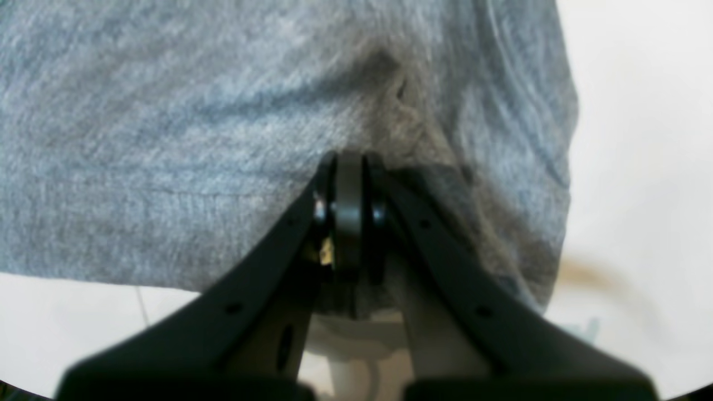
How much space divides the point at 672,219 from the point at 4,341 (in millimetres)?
308

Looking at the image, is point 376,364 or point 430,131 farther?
point 376,364

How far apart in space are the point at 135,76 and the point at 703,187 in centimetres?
21.5

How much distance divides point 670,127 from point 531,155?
0.053 m

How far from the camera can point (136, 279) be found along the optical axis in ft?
0.444

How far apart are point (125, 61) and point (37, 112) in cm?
4.3

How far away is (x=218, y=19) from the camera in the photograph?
0.348 ft

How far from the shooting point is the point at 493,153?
10.3 centimetres

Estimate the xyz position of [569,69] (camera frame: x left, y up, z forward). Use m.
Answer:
(-0.070, 0.043, 0.100)

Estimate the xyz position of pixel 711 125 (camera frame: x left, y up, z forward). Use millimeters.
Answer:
(-123, 26, 104)

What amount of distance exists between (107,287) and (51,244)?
0.030m

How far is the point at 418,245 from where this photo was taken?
2.91 inches

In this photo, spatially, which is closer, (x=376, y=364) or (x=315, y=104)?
(x=315, y=104)

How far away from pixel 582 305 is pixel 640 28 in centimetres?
10.5

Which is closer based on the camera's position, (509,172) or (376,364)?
(509,172)

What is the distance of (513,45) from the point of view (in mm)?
93

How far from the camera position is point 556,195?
10.5 cm

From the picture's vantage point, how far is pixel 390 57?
9.9 cm

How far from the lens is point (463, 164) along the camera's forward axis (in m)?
0.104

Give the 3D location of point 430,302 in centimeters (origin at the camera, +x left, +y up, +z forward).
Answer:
(-1.6, -2.2, 6.7)

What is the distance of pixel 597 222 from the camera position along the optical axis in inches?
4.60
